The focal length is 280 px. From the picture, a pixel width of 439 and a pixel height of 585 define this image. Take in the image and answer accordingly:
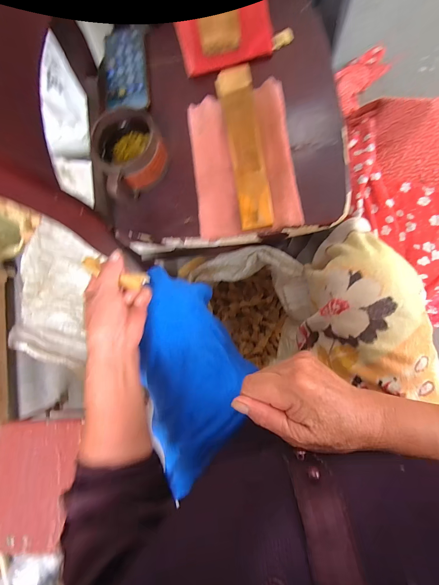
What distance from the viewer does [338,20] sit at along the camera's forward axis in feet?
2.21

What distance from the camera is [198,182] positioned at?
1.463 ft

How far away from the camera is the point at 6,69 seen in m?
0.35

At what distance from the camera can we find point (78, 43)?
1.574 feet

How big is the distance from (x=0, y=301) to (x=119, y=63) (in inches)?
30.23

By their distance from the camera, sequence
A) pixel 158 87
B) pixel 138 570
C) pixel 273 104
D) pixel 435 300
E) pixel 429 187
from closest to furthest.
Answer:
1. pixel 138 570
2. pixel 273 104
3. pixel 158 87
4. pixel 429 187
5. pixel 435 300

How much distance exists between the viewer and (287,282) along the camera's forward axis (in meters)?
0.58

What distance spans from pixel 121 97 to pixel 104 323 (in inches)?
16.35

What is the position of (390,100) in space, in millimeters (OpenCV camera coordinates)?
(414, -465, 685)

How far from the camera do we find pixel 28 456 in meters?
0.64

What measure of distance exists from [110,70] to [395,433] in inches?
26.20

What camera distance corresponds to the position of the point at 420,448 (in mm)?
224

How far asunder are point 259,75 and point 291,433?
0.52 metres

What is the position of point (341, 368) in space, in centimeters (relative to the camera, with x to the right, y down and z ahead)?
(17.3, 10.8, 40.0)

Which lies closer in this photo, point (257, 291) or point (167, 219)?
point (167, 219)

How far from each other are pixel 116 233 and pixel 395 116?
0.68m

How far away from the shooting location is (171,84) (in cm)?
48.8

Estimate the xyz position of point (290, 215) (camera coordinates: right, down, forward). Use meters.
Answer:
(0.107, -0.115, 0.422)

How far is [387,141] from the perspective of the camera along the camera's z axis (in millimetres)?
643

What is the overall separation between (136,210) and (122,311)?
0.693ft

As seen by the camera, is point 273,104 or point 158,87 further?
point 158,87

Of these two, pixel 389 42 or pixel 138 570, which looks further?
pixel 389 42

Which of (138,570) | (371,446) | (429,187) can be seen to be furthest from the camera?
(429,187)
